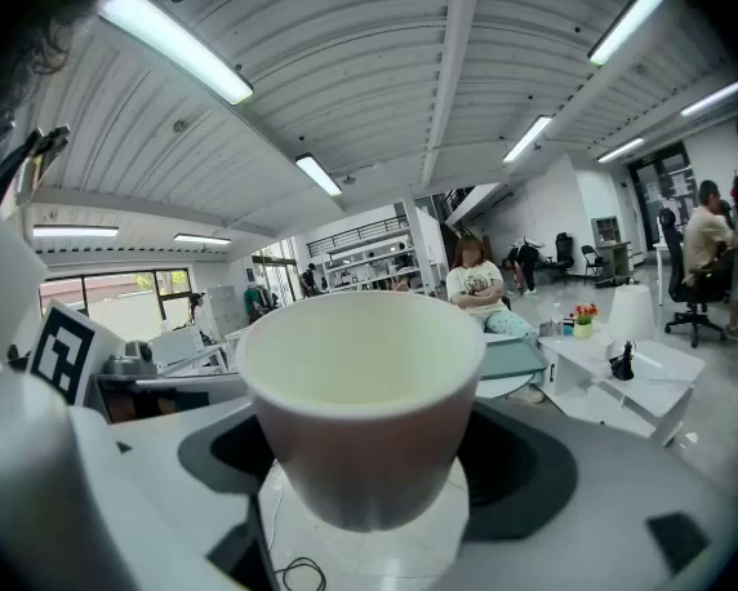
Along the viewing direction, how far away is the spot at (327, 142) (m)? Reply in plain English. 2.11 m or so.
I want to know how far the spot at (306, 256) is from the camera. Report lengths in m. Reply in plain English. 5.59 m, roughly.
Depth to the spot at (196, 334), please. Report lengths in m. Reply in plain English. Depth: 1.45 m.
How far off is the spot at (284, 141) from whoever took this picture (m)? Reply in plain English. It's roughly 1.85 m from the lens.
